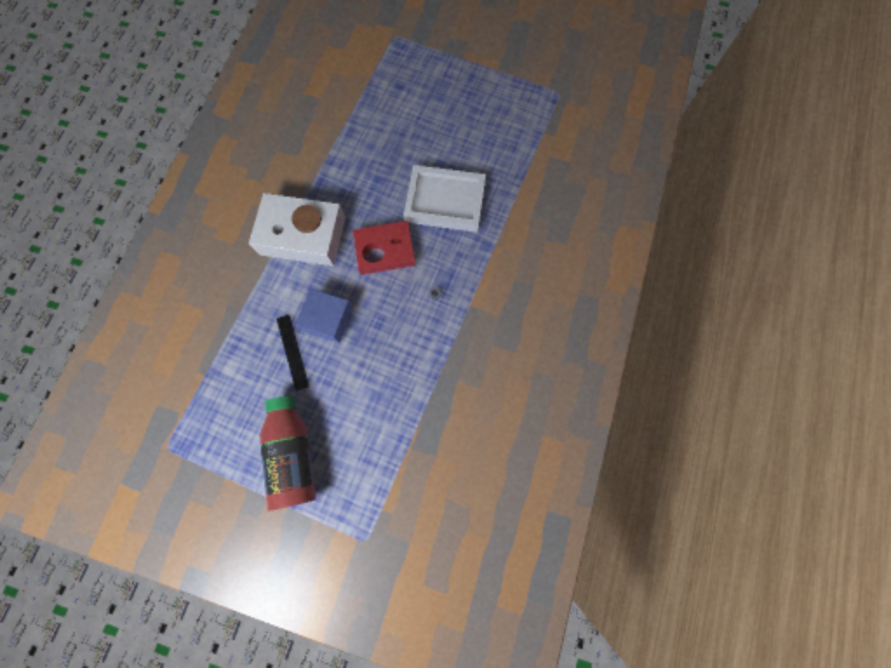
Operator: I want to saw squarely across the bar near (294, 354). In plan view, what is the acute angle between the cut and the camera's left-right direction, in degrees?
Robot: 18 deg
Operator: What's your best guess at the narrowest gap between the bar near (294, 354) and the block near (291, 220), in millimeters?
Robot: 69 mm
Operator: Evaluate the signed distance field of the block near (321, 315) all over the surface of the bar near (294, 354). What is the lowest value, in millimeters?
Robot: 9 mm
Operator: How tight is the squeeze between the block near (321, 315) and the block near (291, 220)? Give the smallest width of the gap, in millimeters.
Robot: 41 mm
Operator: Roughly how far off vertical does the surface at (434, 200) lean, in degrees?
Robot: 90 deg
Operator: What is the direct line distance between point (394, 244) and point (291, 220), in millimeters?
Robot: 122 mm
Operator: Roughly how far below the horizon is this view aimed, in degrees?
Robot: 76 deg
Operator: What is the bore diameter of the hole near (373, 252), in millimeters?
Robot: 26 mm
